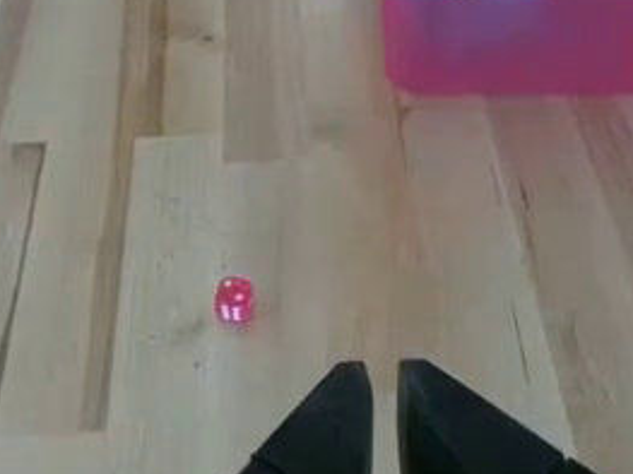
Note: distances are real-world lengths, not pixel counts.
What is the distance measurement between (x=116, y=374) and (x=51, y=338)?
3.4cm

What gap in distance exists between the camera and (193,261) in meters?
0.34

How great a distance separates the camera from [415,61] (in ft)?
1.28

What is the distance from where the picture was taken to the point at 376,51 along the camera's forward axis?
430 mm

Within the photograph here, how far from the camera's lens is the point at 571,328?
0.32 metres

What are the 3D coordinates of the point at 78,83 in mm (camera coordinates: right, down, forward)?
(-126, -81, 414)

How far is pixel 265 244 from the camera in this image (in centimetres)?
35.1

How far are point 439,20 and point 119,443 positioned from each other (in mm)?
235

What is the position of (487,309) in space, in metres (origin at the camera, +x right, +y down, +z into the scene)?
(0.072, 0.031, 0.330)

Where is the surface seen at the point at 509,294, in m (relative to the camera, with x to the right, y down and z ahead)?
(0.082, 0.025, 0.334)

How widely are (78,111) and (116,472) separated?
196 mm

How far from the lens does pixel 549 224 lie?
1.172ft

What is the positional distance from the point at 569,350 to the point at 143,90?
24.8 cm

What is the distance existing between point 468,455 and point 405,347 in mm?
246

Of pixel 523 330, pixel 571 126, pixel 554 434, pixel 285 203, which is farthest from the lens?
pixel 571 126

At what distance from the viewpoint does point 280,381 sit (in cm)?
31.0

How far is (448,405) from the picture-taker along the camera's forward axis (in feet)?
0.29

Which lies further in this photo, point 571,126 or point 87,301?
point 571,126

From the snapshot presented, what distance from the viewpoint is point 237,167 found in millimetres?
378

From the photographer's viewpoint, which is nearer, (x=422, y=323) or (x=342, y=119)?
(x=422, y=323)

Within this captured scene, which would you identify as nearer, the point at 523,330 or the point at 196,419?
the point at 196,419

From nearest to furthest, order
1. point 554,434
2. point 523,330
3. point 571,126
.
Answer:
1. point 554,434
2. point 523,330
3. point 571,126

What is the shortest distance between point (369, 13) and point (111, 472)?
0.29 metres
